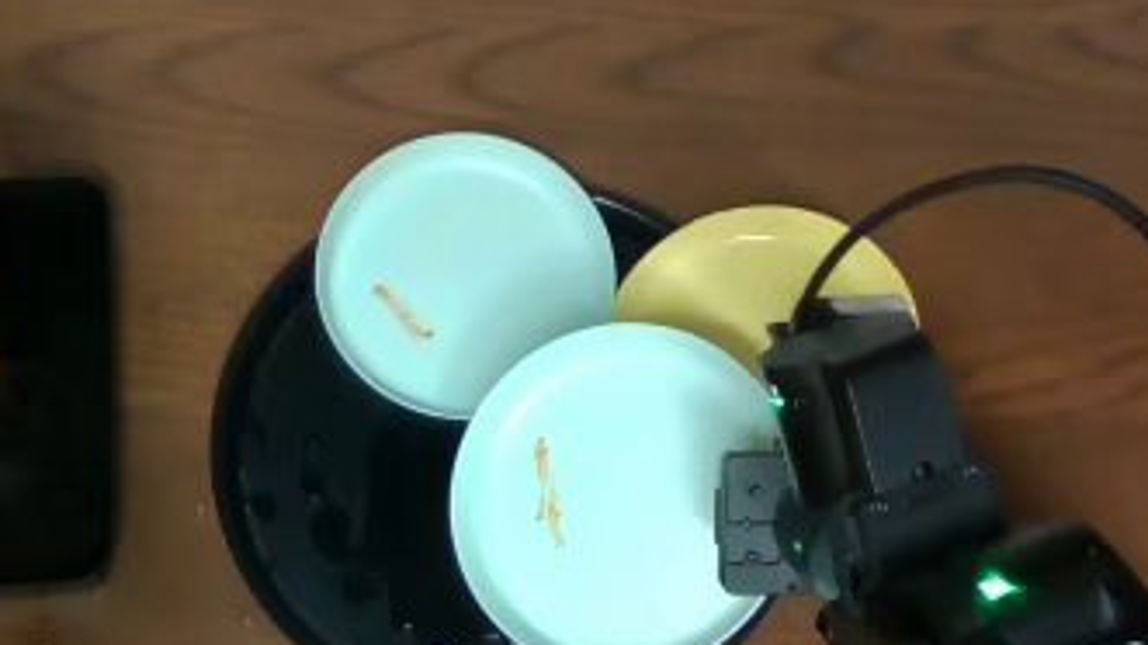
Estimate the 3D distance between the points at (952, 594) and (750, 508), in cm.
17.7
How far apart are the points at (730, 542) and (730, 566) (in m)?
0.011
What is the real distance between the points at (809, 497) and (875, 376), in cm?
6.1
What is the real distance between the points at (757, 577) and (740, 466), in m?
0.052
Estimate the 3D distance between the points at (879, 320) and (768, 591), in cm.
15.0
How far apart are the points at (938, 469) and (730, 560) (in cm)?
14.6
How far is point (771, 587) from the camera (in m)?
0.708
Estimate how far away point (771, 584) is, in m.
0.708
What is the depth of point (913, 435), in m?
0.567
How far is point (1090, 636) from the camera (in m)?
0.511
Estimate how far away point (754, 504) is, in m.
0.700
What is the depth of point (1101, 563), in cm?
52.6
